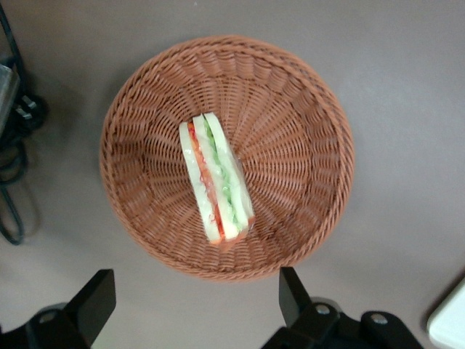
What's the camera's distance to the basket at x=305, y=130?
Around 349 mm.
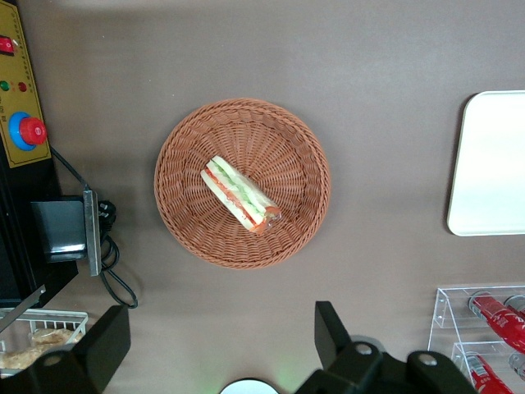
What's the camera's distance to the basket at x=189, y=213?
Around 579 mm.
